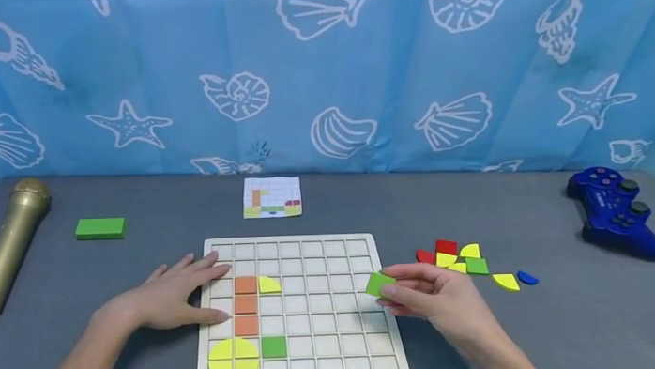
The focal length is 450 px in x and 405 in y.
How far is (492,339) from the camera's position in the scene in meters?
0.39

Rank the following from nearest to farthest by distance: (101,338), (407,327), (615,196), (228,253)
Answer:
1. (101,338)
2. (407,327)
3. (228,253)
4. (615,196)

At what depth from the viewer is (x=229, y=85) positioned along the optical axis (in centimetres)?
56.4

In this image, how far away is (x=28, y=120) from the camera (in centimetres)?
57.7

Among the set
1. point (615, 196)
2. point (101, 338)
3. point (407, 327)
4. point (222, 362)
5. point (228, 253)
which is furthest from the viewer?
point (615, 196)

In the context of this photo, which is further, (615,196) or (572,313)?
(615,196)

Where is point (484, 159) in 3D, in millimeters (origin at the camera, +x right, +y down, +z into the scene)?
(230, -37, 704)

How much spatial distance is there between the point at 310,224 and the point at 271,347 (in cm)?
20.3

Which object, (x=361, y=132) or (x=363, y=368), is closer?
(x=363, y=368)

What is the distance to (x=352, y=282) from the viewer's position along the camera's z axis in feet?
1.77

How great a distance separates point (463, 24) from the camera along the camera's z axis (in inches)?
21.44

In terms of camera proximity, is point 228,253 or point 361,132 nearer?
point 228,253

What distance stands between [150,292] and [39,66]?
34.1 centimetres

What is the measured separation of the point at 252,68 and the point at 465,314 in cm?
38.8

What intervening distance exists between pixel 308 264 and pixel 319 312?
0.08 meters

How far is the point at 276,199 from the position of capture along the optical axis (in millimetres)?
641

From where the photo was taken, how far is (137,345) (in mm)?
449

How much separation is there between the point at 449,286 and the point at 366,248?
16.6cm

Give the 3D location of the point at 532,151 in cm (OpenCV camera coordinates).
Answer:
(29.4, -4.8, 70.1)

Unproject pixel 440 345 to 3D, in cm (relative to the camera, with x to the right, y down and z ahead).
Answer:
(12.4, 19.6, 48.5)

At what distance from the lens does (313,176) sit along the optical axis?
2.247 ft

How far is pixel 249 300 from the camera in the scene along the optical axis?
505 mm

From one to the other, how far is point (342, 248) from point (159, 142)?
0.31 metres
